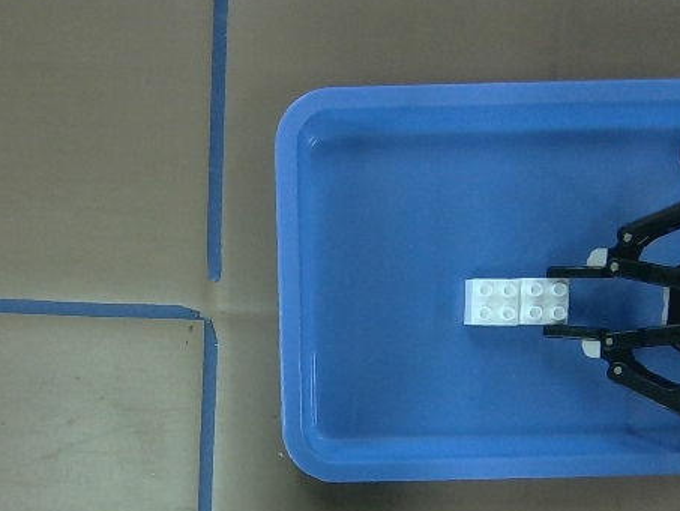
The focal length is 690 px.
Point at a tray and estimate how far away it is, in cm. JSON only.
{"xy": [418, 188], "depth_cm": 49.2}
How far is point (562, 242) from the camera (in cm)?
49.4
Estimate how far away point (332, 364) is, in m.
0.502
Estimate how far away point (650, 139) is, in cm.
48.8
